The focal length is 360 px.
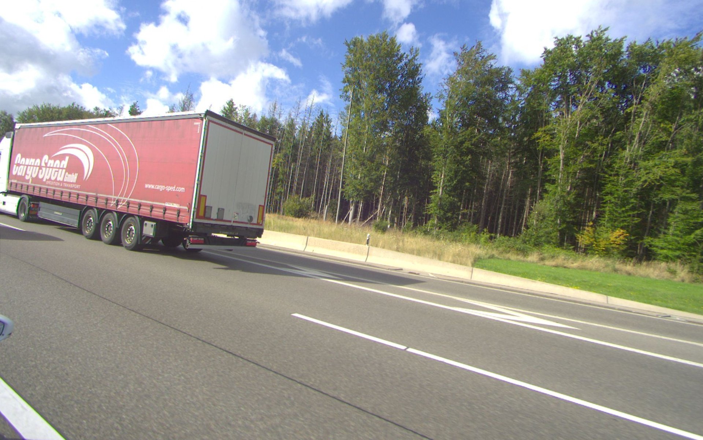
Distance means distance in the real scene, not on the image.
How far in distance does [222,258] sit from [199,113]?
473 cm

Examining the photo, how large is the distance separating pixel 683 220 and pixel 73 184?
4302 cm

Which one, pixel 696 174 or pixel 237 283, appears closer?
pixel 237 283

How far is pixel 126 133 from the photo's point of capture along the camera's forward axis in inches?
440

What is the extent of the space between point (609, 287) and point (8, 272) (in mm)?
21570

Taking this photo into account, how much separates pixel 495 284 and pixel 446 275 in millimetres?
1982

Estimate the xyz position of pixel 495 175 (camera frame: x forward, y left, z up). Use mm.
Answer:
(75885, -29984, 10884)

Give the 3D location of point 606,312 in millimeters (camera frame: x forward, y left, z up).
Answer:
(11559, -8117, -2537)

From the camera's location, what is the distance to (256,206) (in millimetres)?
9954

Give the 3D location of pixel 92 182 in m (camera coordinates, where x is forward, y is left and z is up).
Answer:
(12.15, 8.77, 1.54)

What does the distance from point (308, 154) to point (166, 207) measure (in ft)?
214

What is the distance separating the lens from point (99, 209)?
43.4ft

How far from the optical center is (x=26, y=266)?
6.89 m

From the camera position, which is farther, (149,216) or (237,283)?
(149,216)

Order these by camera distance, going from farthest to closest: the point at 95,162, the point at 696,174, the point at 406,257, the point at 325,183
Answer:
1. the point at 325,183
2. the point at 696,174
3. the point at 406,257
4. the point at 95,162

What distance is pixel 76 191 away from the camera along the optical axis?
12935 mm

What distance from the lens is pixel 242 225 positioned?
31.0ft

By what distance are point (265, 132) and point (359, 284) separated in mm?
4832

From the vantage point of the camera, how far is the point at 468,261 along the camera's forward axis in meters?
18.9

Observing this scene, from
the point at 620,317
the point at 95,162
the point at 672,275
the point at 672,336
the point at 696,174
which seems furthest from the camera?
the point at 696,174

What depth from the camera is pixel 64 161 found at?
44.1 feet

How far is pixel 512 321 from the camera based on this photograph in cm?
789

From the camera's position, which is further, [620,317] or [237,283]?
[620,317]
